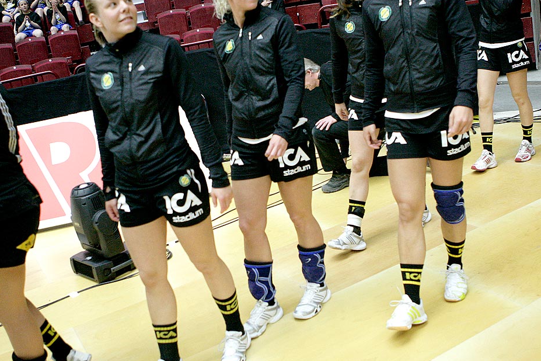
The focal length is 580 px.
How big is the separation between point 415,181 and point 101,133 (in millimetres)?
1410

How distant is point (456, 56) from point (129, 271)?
8.59ft

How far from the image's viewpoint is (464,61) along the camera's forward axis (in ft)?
8.14

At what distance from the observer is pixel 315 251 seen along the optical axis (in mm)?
2992

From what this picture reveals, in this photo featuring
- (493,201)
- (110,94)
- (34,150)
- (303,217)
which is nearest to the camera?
(110,94)

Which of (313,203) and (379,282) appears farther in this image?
(313,203)

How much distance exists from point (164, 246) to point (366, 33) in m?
1.34

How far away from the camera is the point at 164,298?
8.18 ft

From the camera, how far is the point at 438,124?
8.35ft

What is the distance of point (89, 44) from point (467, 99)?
8042 millimetres

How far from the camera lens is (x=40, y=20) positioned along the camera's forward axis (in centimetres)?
947

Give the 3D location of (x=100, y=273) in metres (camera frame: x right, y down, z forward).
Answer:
(-1.16, 0.63, 3.94)

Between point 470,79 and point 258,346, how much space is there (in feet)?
5.09

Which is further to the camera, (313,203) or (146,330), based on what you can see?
(313,203)

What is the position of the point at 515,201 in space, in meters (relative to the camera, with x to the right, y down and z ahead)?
(1.67, 0.14, 4.04)

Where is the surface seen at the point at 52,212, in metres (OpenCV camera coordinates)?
(-1.99, 0.30, 5.27)

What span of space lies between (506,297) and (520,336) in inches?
16.0

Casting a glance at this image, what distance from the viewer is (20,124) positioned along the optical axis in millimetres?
5473

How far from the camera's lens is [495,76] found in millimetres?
4692

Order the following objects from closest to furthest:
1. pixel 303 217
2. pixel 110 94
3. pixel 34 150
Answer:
pixel 110 94, pixel 303 217, pixel 34 150

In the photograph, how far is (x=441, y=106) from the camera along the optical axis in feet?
8.34

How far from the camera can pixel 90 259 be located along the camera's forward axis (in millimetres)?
4060

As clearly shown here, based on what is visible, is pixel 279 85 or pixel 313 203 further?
pixel 313 203
